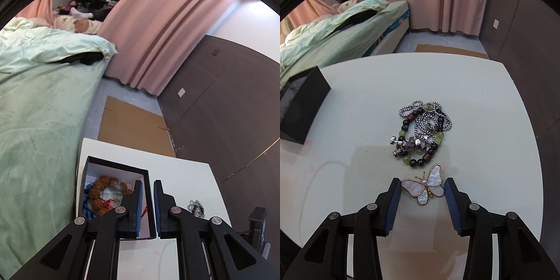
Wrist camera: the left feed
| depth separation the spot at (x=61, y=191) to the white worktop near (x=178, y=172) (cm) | 17 |
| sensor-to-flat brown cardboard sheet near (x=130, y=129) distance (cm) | 110 |
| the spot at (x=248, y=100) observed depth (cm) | 63 |
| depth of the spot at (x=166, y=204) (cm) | 8 |
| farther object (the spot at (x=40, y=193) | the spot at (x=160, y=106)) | spot at (x=160, y=106) |
